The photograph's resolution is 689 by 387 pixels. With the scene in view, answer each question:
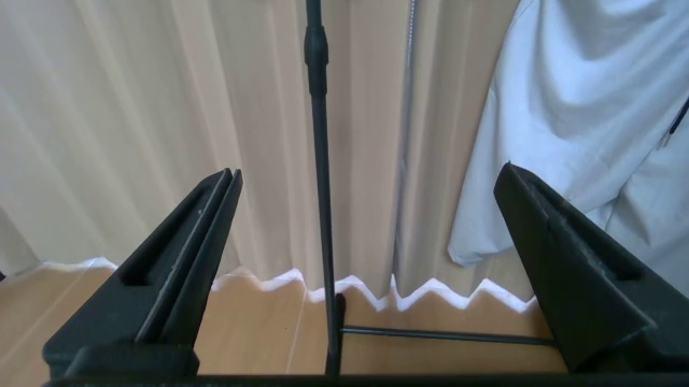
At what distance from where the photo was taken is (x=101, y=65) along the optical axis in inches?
30.47

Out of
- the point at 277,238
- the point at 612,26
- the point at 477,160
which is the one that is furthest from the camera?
the point at 277,238

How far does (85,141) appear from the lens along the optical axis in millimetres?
903

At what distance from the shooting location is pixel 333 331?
0.89m

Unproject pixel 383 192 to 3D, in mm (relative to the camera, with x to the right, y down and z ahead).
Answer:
(113, -6, 910)

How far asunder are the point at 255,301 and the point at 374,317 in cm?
38.7

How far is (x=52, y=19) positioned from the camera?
721mm

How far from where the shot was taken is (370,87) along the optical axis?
0.78 meters

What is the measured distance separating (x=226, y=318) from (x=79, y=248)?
1.928ft

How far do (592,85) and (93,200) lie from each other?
1263 mm

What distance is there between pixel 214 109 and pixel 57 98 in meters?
0.38

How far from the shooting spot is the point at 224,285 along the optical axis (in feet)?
3.92

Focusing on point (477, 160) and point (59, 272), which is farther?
point (59, 272)

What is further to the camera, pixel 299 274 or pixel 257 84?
pixel 299 274

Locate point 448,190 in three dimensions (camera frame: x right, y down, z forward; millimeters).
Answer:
(281, -12, 907)

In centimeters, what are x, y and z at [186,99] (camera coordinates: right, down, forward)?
(-36.7, -23.0, 83.4)

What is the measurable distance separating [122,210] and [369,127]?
79.0cm

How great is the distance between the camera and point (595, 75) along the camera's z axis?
1.853 feet

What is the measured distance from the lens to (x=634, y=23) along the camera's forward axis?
50.1 cm

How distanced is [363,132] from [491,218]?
1.193 ft

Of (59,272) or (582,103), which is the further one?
(59,272)

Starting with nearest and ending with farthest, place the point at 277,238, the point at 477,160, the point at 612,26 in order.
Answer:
the point at 612,26, the point at 477,160, the point at 277,238

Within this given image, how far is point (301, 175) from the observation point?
91.1cm
